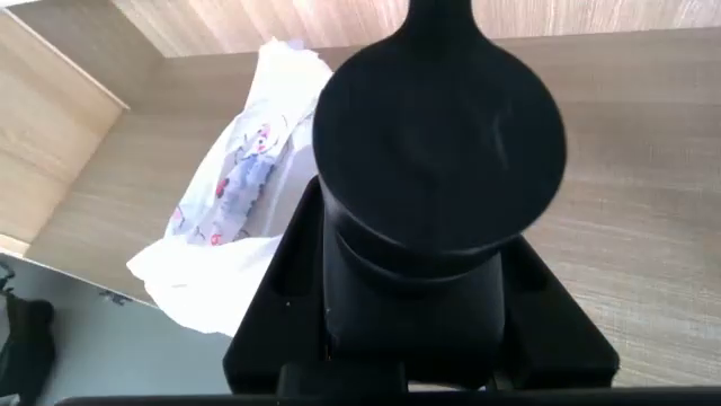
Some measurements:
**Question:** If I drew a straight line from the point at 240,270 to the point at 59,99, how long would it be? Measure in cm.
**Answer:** 55.7 cm

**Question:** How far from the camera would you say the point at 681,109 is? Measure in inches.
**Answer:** 13.7 in

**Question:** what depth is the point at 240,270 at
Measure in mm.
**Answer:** 339 mm

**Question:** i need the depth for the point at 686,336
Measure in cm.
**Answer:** 27.3 cm

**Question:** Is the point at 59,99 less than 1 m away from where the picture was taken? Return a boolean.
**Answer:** True

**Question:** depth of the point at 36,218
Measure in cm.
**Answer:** 62.0 cm

